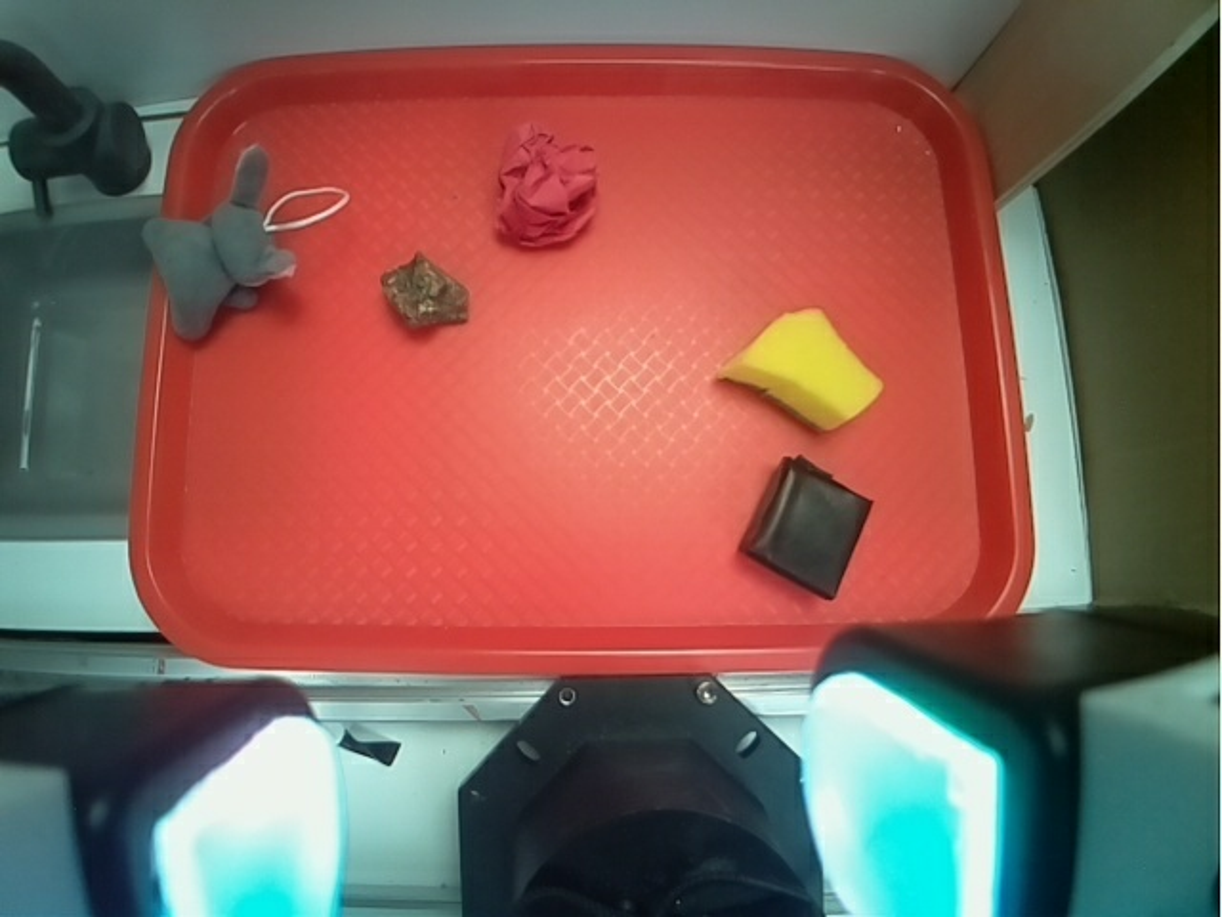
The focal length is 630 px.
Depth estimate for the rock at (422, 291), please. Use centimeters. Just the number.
26.9
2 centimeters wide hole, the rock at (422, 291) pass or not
no
